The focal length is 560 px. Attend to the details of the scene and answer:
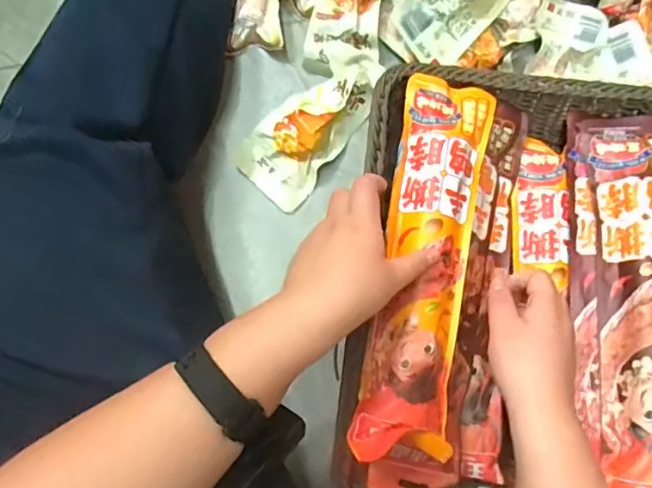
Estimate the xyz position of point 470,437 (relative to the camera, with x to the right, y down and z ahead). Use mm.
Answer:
(124, 167, 486)

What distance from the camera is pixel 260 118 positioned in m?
0.583

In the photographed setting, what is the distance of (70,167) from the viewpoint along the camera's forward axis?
0.393 m

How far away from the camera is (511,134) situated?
0.524 metres

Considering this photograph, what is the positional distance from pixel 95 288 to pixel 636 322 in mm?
430

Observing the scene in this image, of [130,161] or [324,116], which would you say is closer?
[130,161]

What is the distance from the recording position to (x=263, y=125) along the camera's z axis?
57.3 centimetres

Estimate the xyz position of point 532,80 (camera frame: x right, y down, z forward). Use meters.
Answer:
(0.188, -0.149, 0.514)

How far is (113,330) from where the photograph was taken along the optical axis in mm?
421

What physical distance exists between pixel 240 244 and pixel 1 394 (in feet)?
0.789

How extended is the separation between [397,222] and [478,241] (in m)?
0.084

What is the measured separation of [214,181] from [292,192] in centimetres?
8.1

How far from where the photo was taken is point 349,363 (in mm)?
474

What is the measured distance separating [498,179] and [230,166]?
262 mm

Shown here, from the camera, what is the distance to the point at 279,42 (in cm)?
57.9

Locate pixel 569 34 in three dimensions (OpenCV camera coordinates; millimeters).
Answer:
(249, -214, 577)

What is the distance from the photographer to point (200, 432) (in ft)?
1.128

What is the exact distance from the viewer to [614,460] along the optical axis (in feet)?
1.495

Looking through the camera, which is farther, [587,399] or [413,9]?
[413,9]

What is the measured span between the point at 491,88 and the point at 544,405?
0.283 meters

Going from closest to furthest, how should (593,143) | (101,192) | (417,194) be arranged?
1. (101,192)
2. (417,194)
3. (593,143)

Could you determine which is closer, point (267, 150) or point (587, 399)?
point (587, 399)

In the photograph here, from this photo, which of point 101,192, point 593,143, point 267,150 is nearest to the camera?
point 101,192
